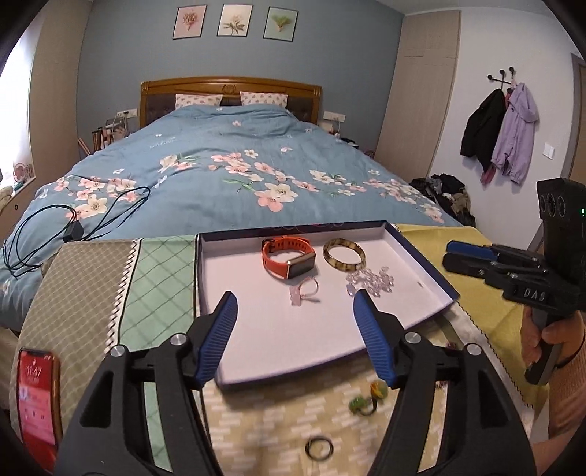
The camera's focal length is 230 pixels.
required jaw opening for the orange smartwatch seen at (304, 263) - 6.4 cm.
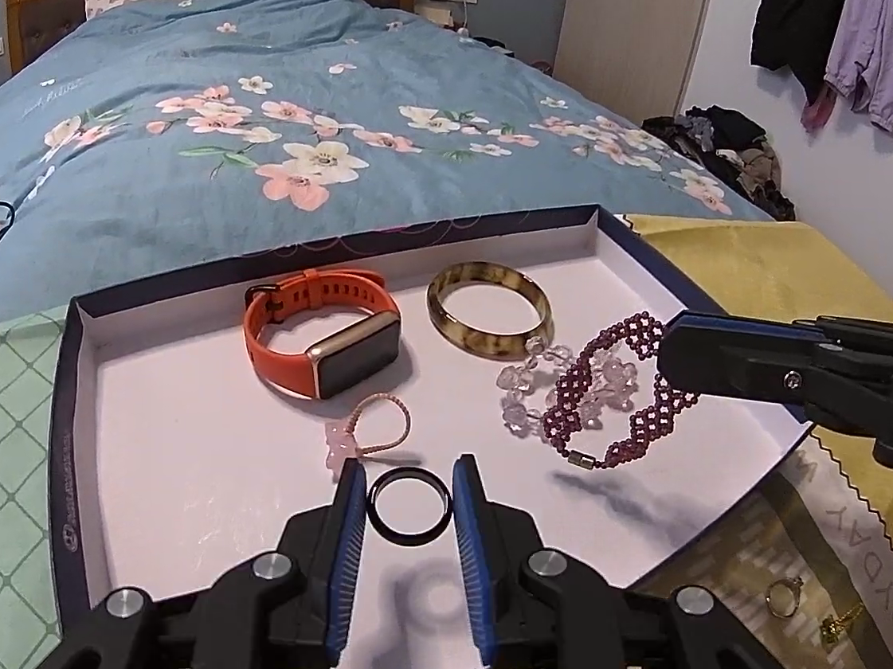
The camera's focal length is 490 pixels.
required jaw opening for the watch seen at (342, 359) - 6.2 cm.
